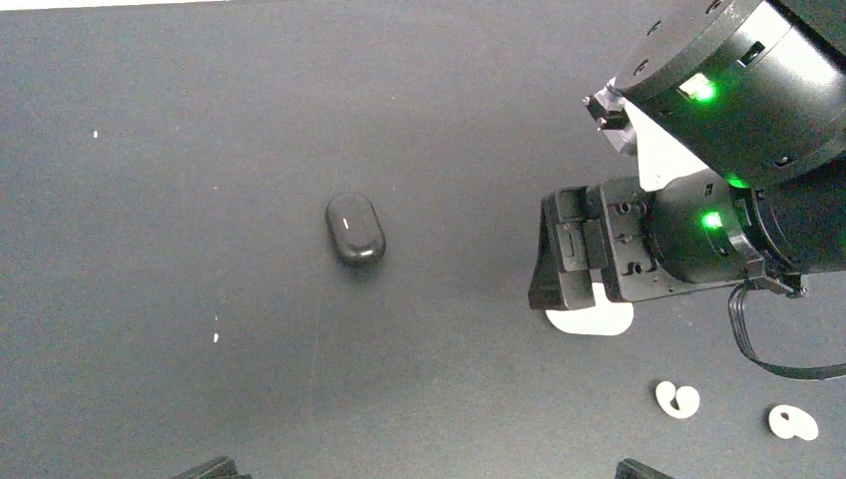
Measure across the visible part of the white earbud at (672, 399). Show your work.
Actual size ≈ 3.2 cm
Edges: (655, 395), (699, 406)
Apparent size = √((699 - 655)² + (406 - 395)²) = 45 px
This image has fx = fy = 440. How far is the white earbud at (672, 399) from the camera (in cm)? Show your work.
Distance = focal length · actual size / apparent size = 440 · 3.2 / 45 = 31.3 cm
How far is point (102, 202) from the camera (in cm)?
34.5
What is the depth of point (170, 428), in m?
0.27
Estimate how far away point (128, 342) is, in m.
0.29
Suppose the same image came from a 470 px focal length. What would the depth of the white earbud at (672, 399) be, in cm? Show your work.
Distance = focal length · actual size / apparent size = 470 · 3.2 / 45 = 33.4 cm
